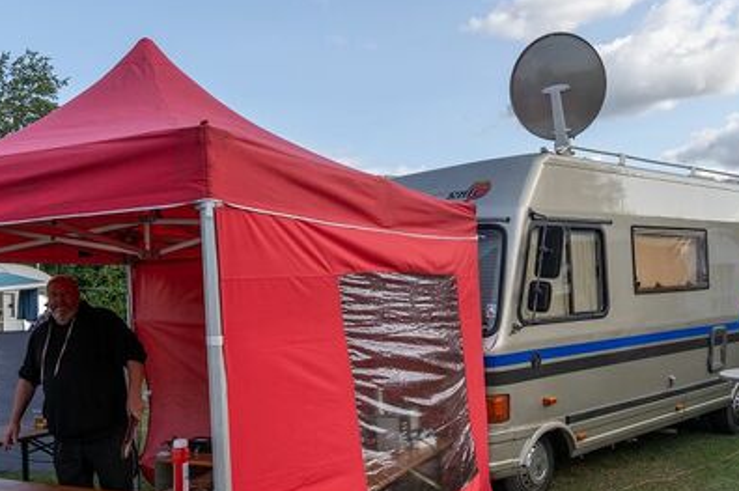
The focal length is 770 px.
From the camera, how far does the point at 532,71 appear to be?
753cm

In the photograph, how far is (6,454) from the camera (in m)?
7.67

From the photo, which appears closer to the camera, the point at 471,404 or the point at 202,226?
the point at 202,226

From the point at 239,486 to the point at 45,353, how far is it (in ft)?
7.52

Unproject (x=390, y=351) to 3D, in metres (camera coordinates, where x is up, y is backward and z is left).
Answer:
(-0.51, -3.71, -0.10)

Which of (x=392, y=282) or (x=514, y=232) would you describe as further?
(x=514, y=232)

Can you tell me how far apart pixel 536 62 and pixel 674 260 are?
2.28 meters

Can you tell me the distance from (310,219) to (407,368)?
42.5 inches

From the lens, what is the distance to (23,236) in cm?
467

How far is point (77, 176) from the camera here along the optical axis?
110 inches

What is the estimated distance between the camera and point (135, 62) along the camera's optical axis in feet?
13.7

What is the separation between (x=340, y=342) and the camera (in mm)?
3297

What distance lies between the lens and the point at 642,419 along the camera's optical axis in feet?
22.3

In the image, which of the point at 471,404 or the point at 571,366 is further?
the point at 571,366

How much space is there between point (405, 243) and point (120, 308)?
8829mm

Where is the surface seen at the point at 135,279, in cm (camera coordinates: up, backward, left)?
(-27, -612, 184)

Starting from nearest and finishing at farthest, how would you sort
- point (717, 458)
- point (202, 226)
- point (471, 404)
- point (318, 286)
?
point (202, 226)
point (318, 286)
point (471, 404)
point (717, 458)

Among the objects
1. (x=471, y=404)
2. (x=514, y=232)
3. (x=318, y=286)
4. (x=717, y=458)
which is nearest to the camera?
(x=318, y=286)

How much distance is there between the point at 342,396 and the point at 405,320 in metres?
0.77

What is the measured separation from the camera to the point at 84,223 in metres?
4.77

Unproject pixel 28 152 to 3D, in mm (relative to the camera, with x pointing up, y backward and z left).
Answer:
(345, -2938, 1272)

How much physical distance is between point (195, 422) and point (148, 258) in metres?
1.31

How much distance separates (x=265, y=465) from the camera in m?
2.77
